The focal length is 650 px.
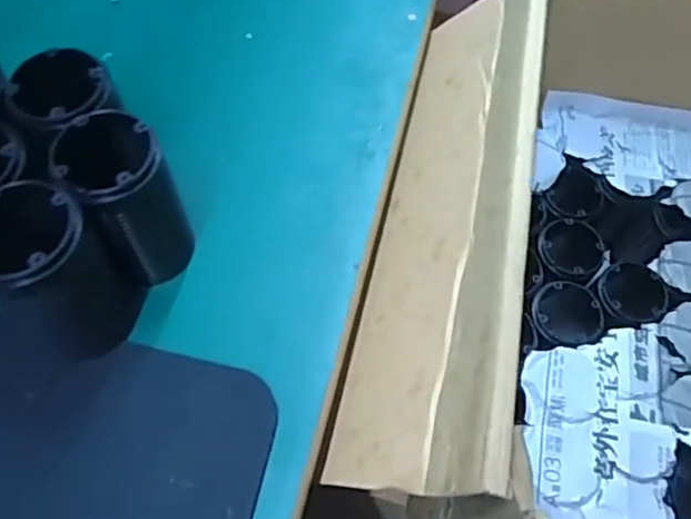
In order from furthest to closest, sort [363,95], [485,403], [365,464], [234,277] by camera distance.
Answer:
[363,95]
[234,277]
[365,464]
[485,403]

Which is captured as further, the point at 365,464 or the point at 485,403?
the point at 365,464

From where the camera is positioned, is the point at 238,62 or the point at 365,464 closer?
the point at 365,464

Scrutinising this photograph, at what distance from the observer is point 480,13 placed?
1.556ft

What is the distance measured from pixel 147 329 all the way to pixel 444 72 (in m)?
0.278

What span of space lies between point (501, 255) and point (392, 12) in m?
0.266

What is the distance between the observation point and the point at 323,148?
467 millimetres

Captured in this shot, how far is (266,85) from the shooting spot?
1.557 feet

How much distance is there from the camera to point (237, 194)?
0.440 m

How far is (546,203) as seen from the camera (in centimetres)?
55.2

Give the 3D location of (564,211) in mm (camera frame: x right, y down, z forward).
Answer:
(188, -42, 550)

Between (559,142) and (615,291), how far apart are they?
135mm

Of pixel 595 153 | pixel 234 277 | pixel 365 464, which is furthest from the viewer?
pixel 595 153

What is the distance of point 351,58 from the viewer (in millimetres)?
488

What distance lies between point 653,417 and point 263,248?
29.9 cm

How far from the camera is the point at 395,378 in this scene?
377 mm

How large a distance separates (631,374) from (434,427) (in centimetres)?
22.0

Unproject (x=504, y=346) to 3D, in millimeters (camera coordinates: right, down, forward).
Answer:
(74, 40, 307)

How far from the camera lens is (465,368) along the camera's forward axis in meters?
0.328

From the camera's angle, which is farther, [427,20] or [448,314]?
[427,20]

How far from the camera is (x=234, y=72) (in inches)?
18.65

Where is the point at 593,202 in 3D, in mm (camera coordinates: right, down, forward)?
(213, -50, 550)

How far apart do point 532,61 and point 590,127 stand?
21.9 cm
